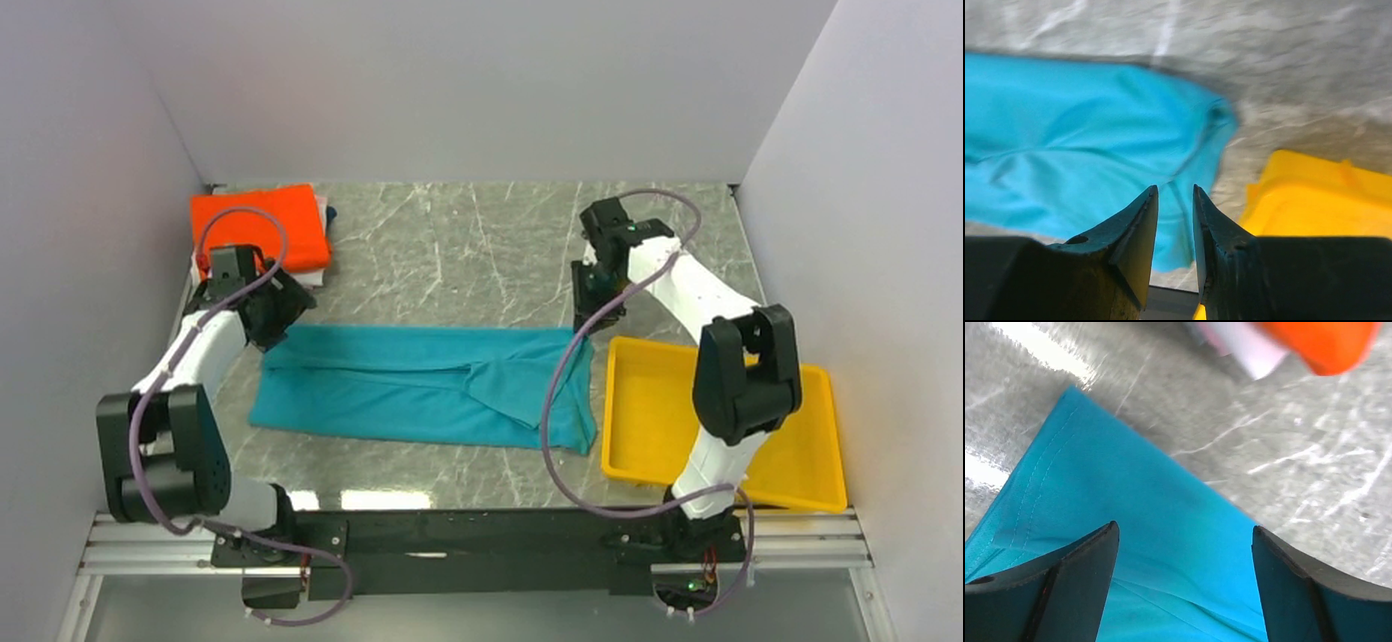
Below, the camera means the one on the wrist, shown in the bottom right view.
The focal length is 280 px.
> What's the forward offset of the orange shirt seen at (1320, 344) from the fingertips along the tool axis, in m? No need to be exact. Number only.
0.07
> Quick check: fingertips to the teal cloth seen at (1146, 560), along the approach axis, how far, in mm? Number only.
26
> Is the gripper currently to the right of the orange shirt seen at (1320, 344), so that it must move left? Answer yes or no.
No
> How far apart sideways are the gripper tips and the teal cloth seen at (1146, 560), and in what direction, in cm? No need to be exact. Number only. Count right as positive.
-3
